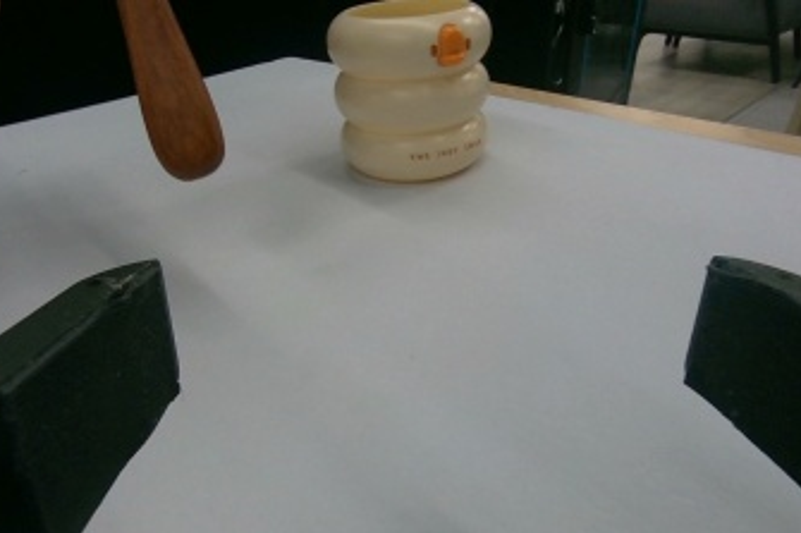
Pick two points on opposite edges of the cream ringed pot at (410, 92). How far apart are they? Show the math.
Actual size ≈ 9.5 cm
Edges: (335, 90), (486, 90)
Size in the image = 486 - 335 = 151 px
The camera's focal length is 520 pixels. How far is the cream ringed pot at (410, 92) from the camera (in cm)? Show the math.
Depth = focal length × actual size / size in the image = 520 × 9.5 / 151 = 32.7 cm
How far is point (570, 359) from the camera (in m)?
0.204
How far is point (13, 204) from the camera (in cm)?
36.3
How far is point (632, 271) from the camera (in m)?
0.249
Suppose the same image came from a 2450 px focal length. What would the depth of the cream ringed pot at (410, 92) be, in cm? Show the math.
Depth = focal length × actual size / size in the image = 2450 × 9.5 / 151 = 154.1 cm
